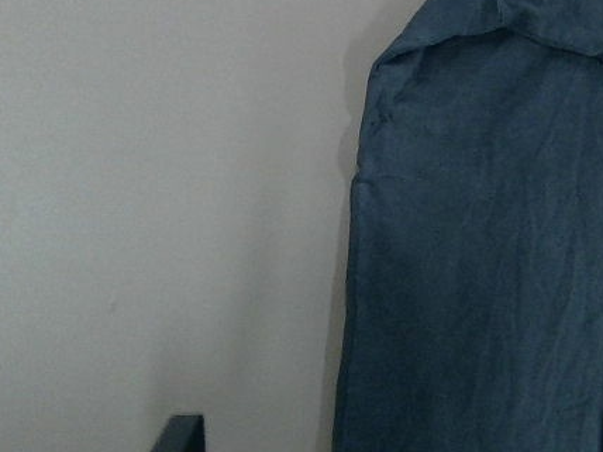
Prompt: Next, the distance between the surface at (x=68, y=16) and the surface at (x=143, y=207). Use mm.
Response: Around 76 millimeters.

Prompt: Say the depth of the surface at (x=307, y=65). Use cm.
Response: Around 27.5 centimeters.

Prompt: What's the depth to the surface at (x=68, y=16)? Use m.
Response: Around 0.245 meters.

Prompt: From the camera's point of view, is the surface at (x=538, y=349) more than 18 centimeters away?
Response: Yes.

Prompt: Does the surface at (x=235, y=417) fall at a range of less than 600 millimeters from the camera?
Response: Yes.

